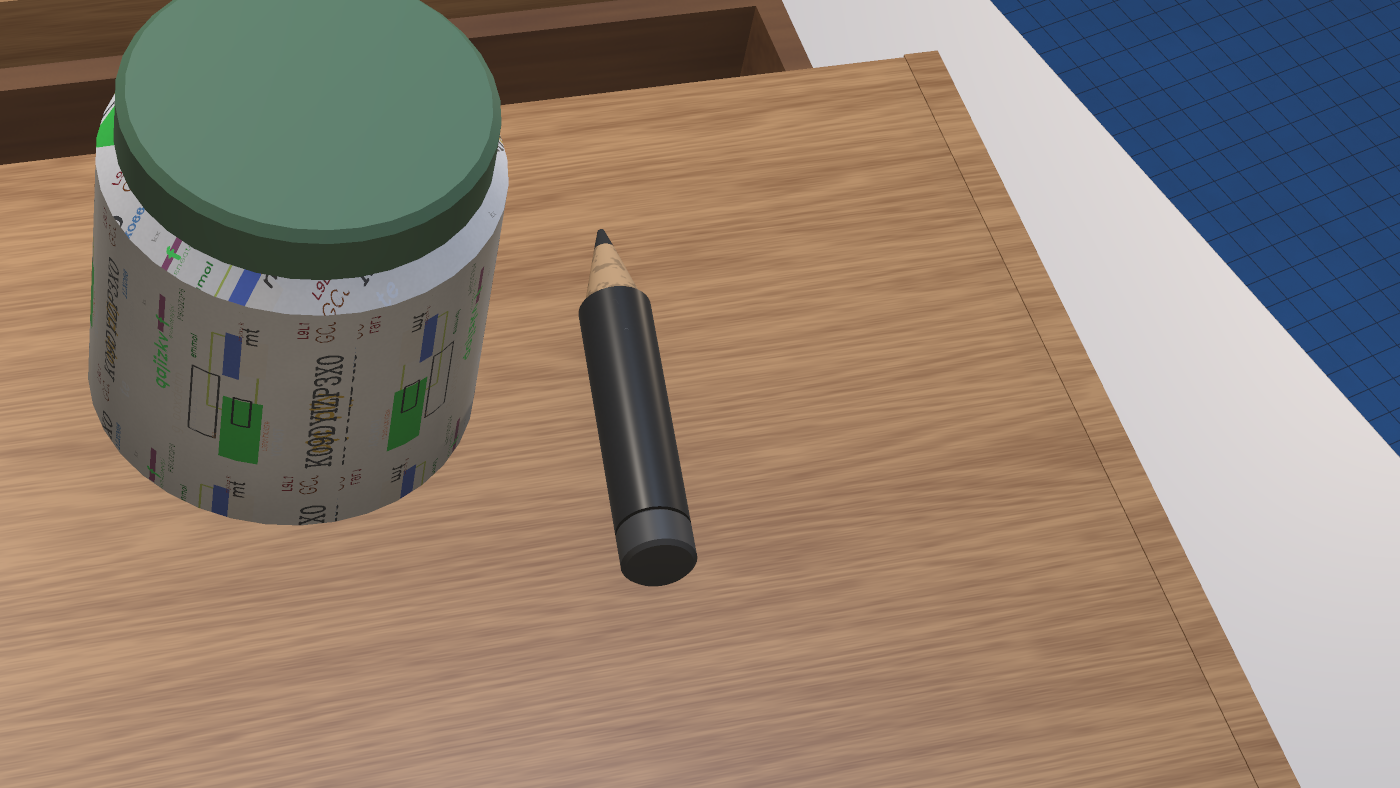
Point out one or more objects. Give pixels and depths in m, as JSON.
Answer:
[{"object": "marker", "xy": [634, 425], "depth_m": 0.799}]

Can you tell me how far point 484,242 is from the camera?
2.451ft

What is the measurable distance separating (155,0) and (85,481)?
17.5 cm

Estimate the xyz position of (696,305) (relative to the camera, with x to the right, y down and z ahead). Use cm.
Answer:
(-0.1, -2.1, 84.9)

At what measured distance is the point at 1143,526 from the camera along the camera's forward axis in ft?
2.707

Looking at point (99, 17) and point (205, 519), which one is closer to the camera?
point (205, 519)

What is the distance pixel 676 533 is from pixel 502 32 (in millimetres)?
219

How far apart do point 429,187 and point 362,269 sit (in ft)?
0.072

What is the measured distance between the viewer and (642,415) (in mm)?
801

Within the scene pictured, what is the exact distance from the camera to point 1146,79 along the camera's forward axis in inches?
97.77

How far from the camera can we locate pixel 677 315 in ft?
2.776

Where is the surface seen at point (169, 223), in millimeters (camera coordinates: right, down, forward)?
(-109, -35, 724)

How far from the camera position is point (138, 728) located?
2.449ft

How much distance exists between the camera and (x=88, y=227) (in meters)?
0.835

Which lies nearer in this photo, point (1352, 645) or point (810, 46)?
point (1352, 645)

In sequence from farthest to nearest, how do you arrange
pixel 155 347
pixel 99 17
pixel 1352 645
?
pixel 1352 645
pixel 99 17
pixel 155 347

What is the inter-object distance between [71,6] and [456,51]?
0.188m

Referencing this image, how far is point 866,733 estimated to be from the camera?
2.542 ft
